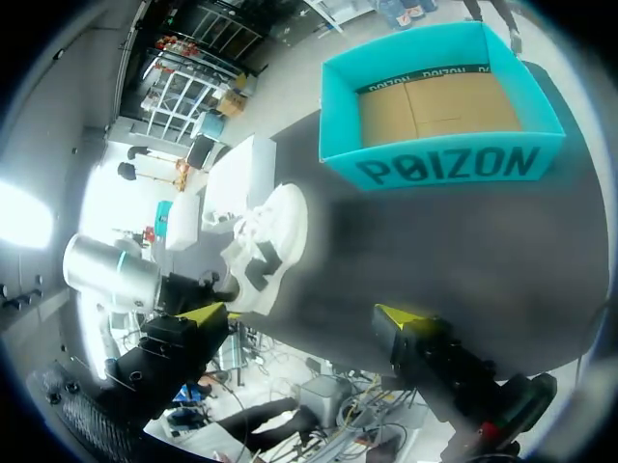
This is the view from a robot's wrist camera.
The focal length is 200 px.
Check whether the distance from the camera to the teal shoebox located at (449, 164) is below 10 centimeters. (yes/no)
No.
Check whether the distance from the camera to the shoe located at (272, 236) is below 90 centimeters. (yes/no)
Yes.
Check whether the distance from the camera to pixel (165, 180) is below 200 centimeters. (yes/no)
No.
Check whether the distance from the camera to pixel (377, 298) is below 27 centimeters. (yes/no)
No.
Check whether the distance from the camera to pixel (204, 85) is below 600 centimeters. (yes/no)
Yes.
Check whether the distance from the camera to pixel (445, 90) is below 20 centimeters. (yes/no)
No.
